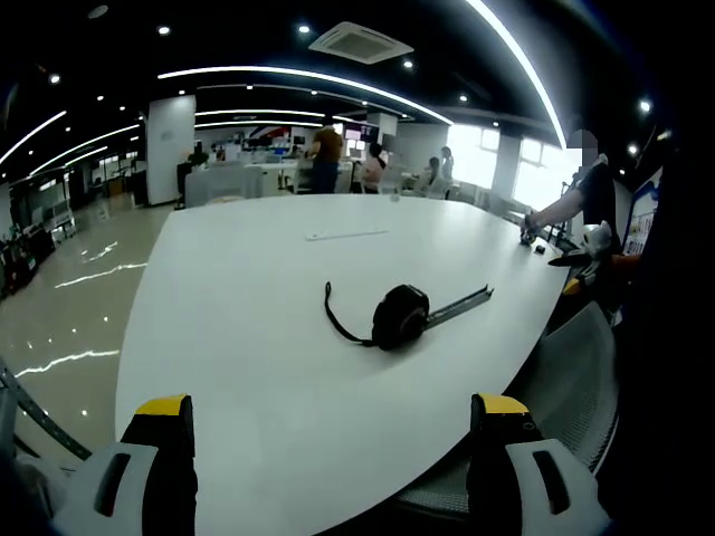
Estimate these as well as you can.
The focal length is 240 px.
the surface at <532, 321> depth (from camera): 0.4 m
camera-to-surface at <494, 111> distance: 3.3 m
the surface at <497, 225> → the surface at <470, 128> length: 5.0 m
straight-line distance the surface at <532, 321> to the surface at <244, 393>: 0.6 m
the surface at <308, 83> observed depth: 3.7 m
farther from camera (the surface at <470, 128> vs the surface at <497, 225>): the surface at <470, 128>
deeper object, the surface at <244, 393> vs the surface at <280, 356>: the surface at <280, 356>
